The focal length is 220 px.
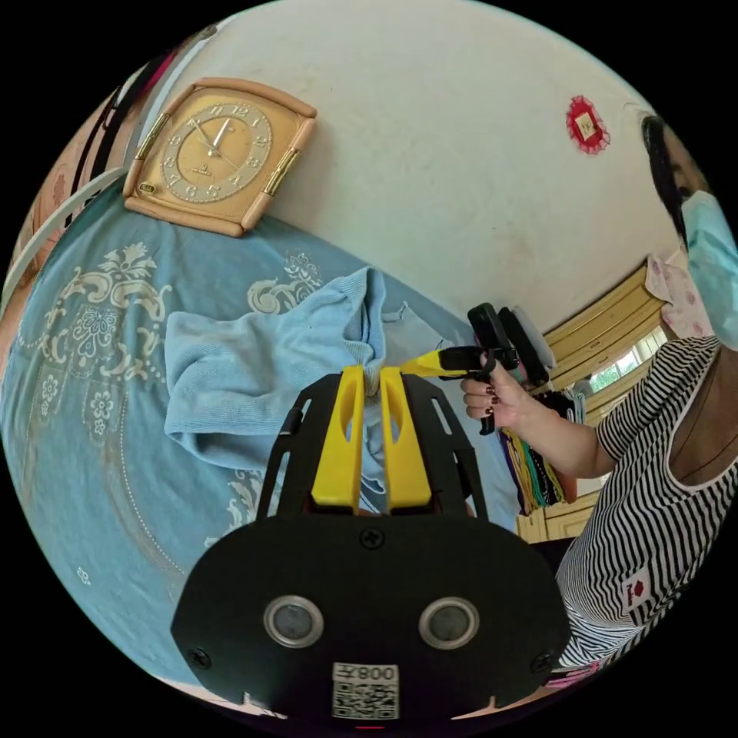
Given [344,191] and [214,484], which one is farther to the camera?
[344,191]

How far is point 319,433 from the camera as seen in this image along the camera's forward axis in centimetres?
8.3

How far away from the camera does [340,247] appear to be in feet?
2.30

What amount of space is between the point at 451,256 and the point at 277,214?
69.8 centimetres

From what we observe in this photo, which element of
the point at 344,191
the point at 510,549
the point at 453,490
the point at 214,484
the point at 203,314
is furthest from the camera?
the point at 344,191

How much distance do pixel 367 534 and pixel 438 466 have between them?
35mm

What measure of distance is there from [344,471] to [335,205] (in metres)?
0.75

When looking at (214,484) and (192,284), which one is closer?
(214,484)

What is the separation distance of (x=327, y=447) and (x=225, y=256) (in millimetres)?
505

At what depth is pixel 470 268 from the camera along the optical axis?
2.864ft

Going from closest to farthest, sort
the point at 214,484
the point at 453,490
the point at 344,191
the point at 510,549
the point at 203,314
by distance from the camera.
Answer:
the point at 510,549
the point at 453,490
the point at 214,484
the point at 203,314
the point at 344,191

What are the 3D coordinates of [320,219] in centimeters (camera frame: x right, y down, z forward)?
(-17.2, -51.3, 57.8)

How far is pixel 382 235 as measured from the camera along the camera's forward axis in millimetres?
680

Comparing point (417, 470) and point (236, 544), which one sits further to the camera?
point (417, 470)

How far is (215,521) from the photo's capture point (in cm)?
18.7

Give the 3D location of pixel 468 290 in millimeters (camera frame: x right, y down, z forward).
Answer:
(499, -451, 1002)

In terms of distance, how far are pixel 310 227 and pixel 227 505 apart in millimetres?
765

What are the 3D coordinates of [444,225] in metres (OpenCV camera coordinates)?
(0.271, -0.569, 0.665)

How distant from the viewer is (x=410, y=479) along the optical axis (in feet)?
0.22

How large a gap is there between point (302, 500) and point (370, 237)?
82.3 centimetres

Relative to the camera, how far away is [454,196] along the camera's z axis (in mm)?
558

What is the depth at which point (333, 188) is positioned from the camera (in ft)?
1.61

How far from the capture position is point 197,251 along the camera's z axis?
0.32 meters
